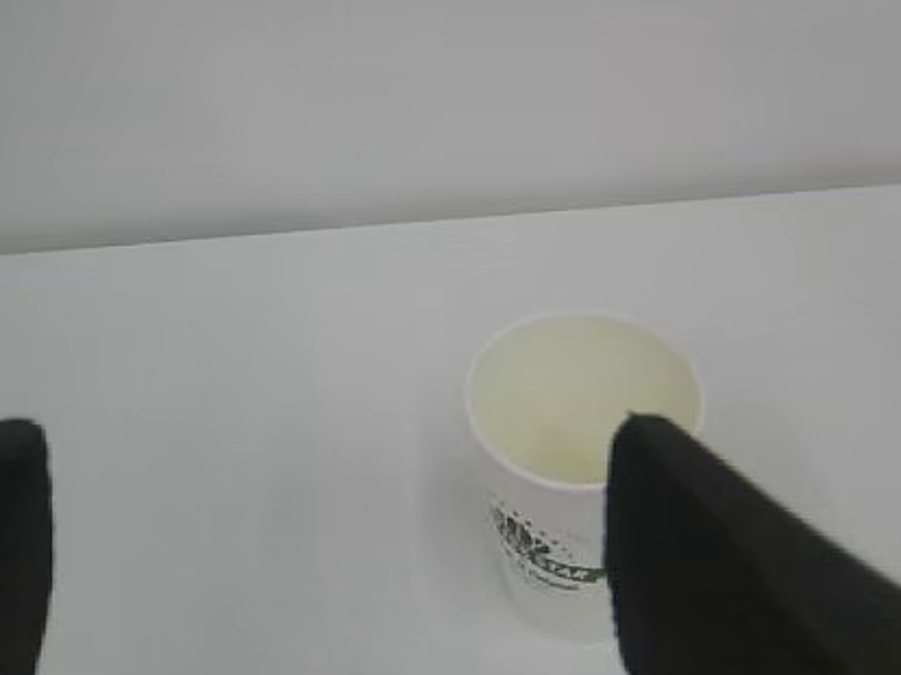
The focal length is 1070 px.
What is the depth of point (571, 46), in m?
0.611
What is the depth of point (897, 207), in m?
0.624
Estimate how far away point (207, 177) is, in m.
0.676
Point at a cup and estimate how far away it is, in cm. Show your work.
Pixel: (556, 382)
Edge pixels: (507, 581), (618, 318)
Apparent size = √((618 − 507)² + (581 − 318)²) = 285 px
Real size ≈ 11.5 cm
Depth = focal length × real size / apparent size = 1070 × 11.5 / 285 = 43.2 cm
